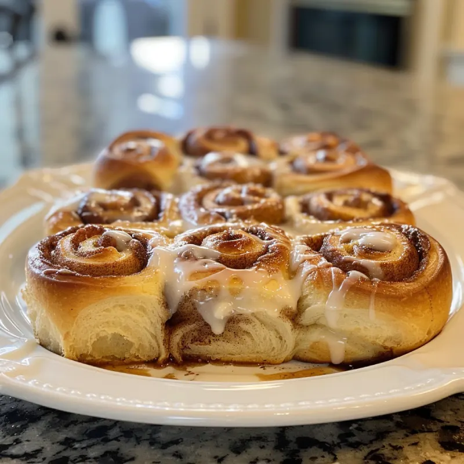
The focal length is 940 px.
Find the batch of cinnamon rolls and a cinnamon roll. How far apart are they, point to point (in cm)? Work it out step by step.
Batch of cinnamon rolls: pixel (235, 257), depth ≈ 48.9 cm
Cinnamon roll: pixel (370, 293), depth ≈ 46.9 cm
Difference in the image plane ≈ 6.9 cm
Depth difference = 48.9 - 46.9 = 2.0 cm
Total distance = √(difference in the image plane² + depth difference²) = √(6.9² + 2.0²) = 7.2 cm
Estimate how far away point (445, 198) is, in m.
0.665
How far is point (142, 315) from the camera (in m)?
0.481
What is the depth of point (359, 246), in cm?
50.7
